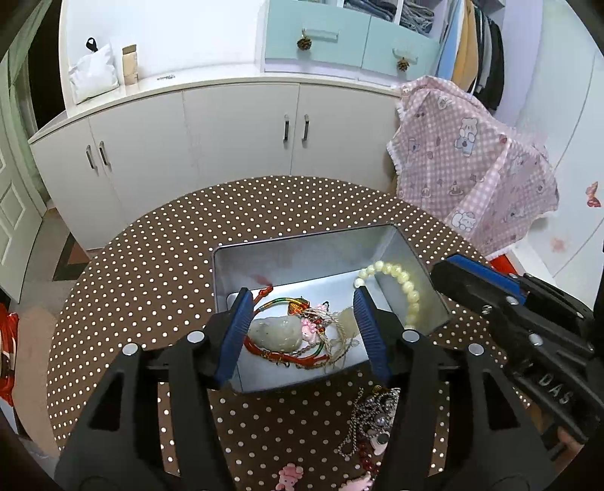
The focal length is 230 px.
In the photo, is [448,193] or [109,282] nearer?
[109,282]

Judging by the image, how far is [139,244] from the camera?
21.1 cm

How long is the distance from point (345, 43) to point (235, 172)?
630 mm

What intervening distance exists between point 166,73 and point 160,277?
3.655 ft

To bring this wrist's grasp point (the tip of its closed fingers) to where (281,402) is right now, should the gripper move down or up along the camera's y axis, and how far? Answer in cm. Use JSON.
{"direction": "down", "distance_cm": 8.6}

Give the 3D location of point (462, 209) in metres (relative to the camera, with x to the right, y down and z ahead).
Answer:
(0.463, -0.072, 0.568)

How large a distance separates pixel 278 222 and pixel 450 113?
0.740 meters

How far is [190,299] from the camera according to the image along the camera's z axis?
7.18 inches

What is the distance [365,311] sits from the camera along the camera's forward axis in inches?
3.89

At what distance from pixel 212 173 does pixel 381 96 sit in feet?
2.223

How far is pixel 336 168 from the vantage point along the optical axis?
908 mm

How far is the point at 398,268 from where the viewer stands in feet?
0.576

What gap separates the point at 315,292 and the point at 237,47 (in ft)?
3.730

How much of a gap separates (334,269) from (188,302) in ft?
0.433

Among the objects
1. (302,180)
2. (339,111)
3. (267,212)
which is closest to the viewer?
(267,212)

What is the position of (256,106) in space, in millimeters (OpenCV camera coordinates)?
(-147, -404, 655)

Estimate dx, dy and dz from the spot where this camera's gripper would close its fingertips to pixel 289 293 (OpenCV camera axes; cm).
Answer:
(-1.1, 1.7, 6.8)

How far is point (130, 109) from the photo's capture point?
1.686 feet

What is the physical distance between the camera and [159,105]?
0.548 metres

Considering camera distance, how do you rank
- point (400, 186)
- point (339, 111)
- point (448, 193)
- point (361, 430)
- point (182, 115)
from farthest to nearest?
1. point (400, 186)
2. point (339, 111)
3. point (448, 193)
4. point (182, 115)
5. point (361, 430)

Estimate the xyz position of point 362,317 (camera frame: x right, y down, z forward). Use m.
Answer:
(0.028, 0.039, 0.103)

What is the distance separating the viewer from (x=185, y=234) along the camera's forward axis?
230 mm

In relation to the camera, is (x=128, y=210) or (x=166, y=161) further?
(x=128, y=210)

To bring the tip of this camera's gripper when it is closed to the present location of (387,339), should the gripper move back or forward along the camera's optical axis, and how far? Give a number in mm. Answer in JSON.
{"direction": "back", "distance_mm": 55}

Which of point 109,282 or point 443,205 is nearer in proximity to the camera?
point 109,282

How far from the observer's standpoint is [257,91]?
621 millimetres

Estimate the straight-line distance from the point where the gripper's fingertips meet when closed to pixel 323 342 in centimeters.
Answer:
6.4
